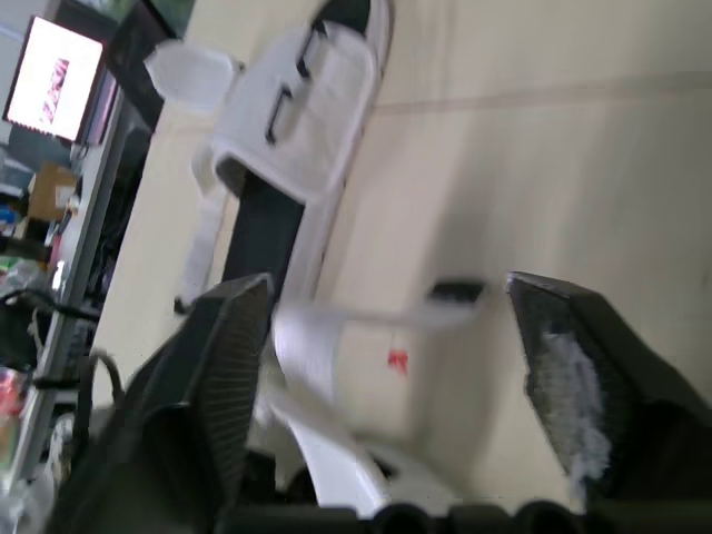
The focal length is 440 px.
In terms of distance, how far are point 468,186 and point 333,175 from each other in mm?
88

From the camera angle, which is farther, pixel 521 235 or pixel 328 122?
pixel 328 122

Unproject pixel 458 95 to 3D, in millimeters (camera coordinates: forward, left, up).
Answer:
(217, -53, 90)

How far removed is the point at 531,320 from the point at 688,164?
0.098 metres

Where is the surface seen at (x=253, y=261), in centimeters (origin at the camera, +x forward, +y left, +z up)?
(28.3, 6.6, 0.7)

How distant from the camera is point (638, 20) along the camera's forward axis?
0.520 feet

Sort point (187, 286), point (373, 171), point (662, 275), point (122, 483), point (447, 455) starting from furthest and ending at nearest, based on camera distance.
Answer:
1. point (187, 286)
2. point (373, 171)
3. point (447, 455)
4. point (662, 275)
5. point (122, 483)

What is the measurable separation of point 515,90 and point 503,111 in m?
0.010

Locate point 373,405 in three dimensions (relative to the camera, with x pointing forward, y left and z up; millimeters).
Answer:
(216, -9, -66)

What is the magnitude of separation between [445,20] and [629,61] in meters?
0.110

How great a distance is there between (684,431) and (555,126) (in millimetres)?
146

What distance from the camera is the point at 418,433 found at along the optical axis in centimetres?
19.3

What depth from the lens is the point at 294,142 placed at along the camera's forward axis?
0.792ft

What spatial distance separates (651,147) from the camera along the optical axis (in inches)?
5.82

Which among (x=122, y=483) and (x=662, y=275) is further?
(x=662, y=275)

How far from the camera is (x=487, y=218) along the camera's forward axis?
0.625ft

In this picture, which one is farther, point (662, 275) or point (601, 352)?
point (662, 275)

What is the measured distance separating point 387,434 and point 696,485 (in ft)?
0.511

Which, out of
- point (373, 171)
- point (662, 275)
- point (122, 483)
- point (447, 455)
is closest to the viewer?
point (122, 483)

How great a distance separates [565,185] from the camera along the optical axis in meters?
0.167

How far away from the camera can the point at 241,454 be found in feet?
0.256

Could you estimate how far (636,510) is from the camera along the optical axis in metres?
0.051

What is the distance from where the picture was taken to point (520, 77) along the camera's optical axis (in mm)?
193
